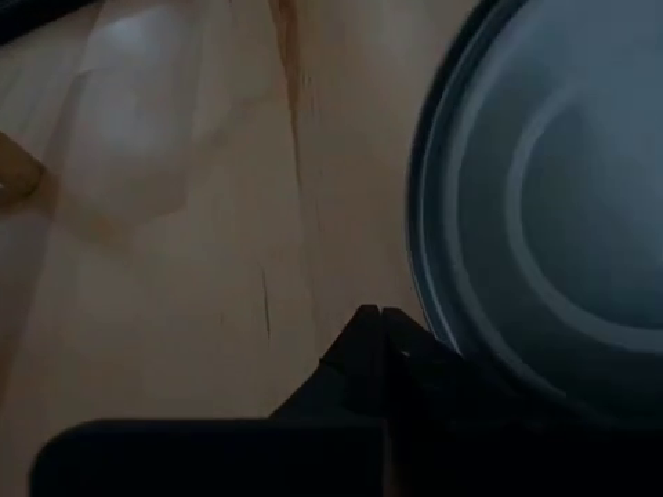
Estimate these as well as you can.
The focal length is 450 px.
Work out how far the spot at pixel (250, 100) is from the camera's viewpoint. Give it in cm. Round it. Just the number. 19
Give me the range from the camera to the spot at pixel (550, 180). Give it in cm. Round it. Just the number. 12
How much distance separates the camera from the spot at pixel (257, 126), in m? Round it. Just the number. 0.17
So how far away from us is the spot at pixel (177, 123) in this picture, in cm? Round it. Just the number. 19
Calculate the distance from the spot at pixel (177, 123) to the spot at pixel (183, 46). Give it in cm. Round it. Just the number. 6
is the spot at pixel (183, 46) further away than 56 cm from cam no
